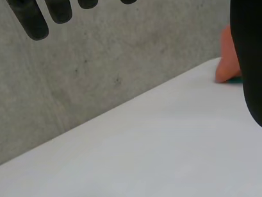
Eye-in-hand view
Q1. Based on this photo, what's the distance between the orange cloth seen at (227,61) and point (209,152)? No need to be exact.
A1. Around 36 centimetres.

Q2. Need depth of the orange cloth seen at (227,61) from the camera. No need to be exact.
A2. Around 69 centimetres.

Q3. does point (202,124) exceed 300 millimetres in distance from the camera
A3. Yes.

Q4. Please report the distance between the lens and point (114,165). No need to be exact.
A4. Around 47 centimetres.

